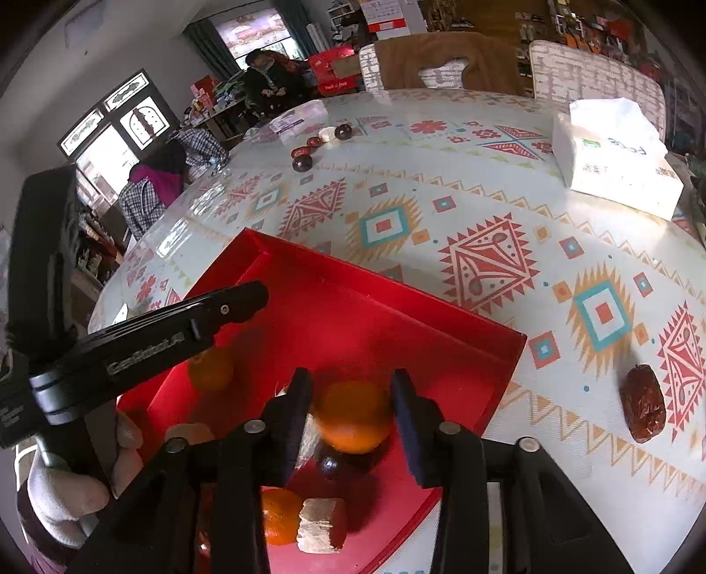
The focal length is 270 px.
Nearer to camera: pixel (526, 361), or pixel (123, 251)? Answer: pixel (526, 361)
Tell me the distance between the camera and pixel (400, 484). Answer: approximately 11.4 cm
Need to know the nearer one: pixel (349, 337) or pixel (448, 364). Answer: pixel (448, 364)
What's the distance to pixel (210, 369) from the camera position? Answer: approximately 16.3 cm
Estimate the camera's range to pixel (546, 368). Answer: approximately 11.9 cm
If you stretched a string from pixel (123, 251) straight to pixel (210, 369), how long would it be? Answer: approximately 419.3 cm
how far is pixel (526, 361) from pixel (400, 484) in real life Answer: approximately 9.5 cm
